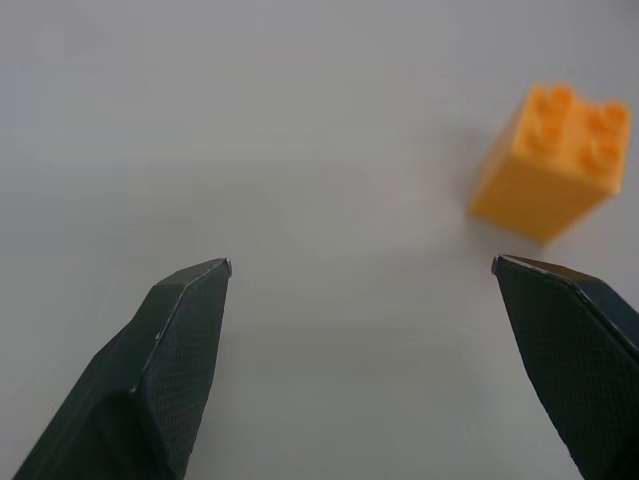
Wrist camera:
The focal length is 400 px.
Distance from the orange-yellow cube at pixel <553, 174> to the spot at pixel <615, 390>? Report lengths in millimeters. -> 69mm
The orange-yellow cube at pixel <553, 174> is how far from the camera? Report lengths in millimeters. -> 111mm
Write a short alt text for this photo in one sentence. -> An orange studded toy block sits on a plain grey surface beyond two dark gripper fingers.
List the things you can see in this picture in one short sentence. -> The picture shows an orange block with studs on top, two dark gripper fingers and a smooth grey surface.
Tell me the distance between the camera and the spot at pixel <162, 323>. Report lengths in millimeters. -> 64mm
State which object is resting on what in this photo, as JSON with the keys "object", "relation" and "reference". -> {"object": "orange toy block", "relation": "on", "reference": "grey surface"}
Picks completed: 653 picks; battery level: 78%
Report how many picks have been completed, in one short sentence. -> 653 picks have been completed.
